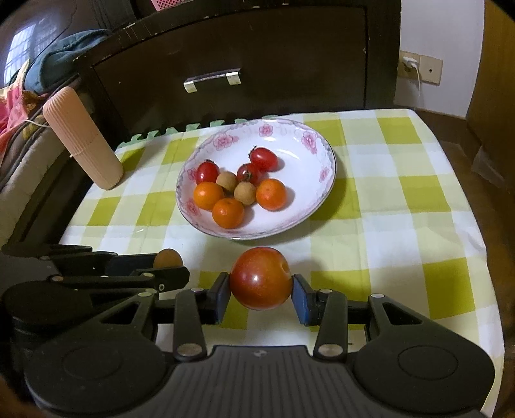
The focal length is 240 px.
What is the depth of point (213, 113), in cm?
37.9
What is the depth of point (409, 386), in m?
0.037
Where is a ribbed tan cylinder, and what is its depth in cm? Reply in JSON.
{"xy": [92, 142], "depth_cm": 28.0}
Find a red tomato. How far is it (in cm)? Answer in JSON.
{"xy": [260, 277], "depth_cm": 12.9}
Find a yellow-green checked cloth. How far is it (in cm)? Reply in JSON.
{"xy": [394, 230], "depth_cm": 22.1}
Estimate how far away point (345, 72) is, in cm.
27.9
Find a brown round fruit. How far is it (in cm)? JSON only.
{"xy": [245, 190], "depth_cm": 25.5}
